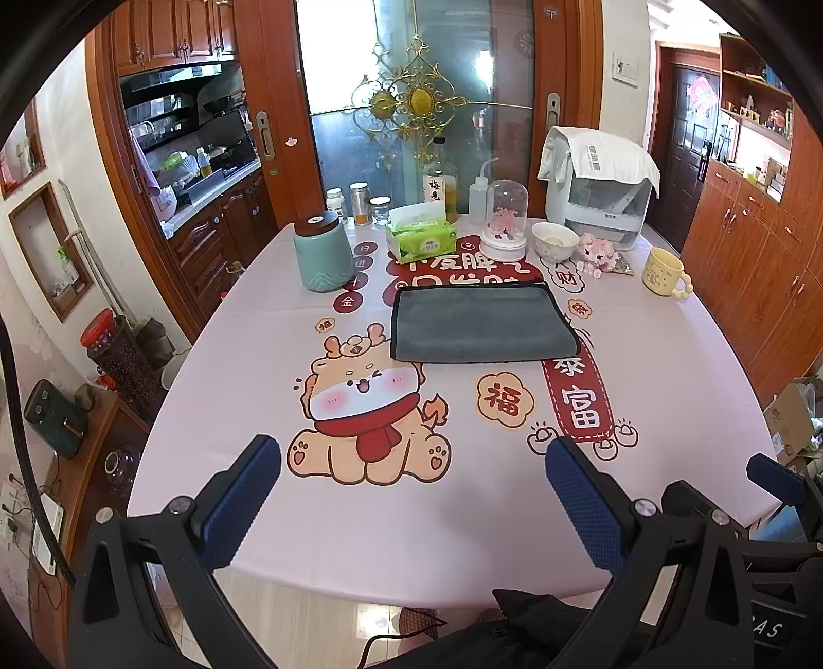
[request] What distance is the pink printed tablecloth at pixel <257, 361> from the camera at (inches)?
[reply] Depth: 19.6 inches.
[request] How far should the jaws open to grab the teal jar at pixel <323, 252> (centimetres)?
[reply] 10.5 centimetres
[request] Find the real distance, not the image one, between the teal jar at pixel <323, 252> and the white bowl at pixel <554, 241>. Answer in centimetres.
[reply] roughly 50.2 centimetres
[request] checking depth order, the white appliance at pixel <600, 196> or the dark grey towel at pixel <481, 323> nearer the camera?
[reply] Closer: the dark grey towel
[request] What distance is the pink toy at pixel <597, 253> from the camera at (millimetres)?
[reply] About 581 millimetres from the camera.
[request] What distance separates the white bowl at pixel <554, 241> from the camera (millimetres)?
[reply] The white bowl at pixel <554, 241> sits about 638 millimetres away.
